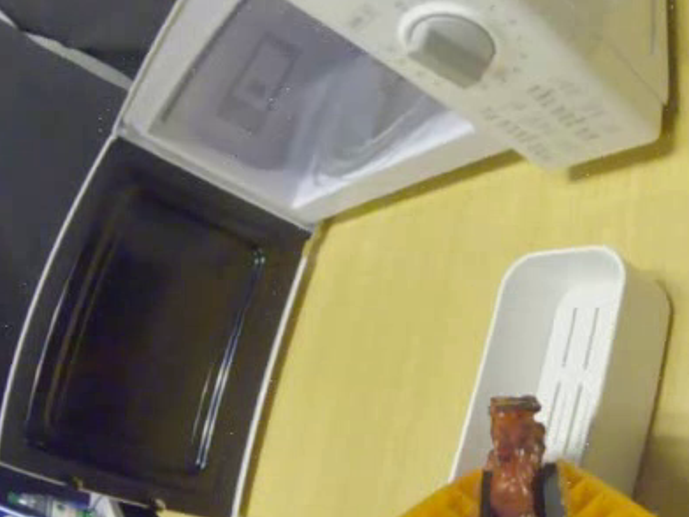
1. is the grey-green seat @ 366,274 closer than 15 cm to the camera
can't see any grey-green seat
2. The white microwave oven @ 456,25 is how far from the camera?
22.5 cm
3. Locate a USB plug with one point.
not found
